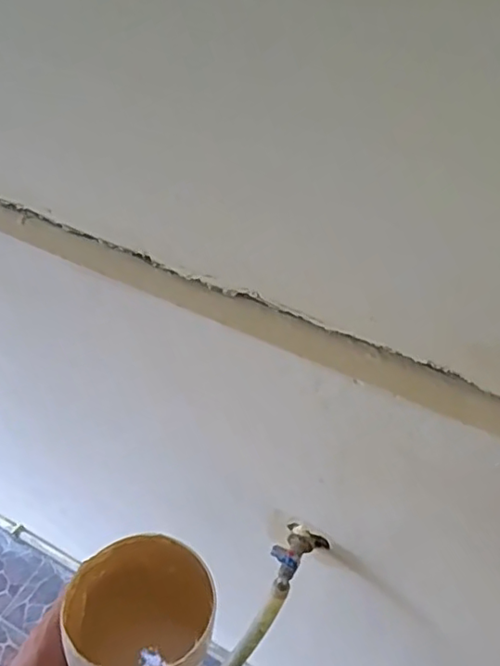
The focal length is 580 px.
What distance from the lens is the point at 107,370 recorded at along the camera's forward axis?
148.3cm

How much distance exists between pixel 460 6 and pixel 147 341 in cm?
116.5

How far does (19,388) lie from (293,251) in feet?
4.222

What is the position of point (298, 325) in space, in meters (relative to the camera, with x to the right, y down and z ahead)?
(0.043, -0.006, 0.516)

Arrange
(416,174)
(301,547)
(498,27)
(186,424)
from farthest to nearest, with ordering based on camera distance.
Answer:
(186,424)
(301,547)
(416,174)
(498,27)

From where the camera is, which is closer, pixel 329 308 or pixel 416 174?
pixel 416 174

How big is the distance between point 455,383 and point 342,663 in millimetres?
1052

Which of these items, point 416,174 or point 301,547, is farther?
point 301,547

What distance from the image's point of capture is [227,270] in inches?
20.47

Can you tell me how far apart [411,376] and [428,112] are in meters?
0.207

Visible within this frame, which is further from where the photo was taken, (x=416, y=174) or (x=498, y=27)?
(x=416, y=174)

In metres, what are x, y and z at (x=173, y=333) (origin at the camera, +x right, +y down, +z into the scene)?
(-0.180, 0.000, 1.383)

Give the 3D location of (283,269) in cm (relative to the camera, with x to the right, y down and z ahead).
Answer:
(2.8, -5.4, 49.1)

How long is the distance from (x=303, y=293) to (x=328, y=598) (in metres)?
1.029

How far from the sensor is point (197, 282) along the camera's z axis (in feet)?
1.789

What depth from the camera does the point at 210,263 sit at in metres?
0.525

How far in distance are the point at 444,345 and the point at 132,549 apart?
27.8 cm

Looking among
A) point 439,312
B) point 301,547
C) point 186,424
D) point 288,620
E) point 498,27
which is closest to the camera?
point 498,27

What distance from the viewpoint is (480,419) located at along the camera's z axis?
0.443 m

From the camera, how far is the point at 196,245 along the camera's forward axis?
0.519 meters

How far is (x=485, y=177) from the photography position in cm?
39.8

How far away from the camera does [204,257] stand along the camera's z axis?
0.523 meters

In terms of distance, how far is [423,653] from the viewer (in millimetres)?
1223
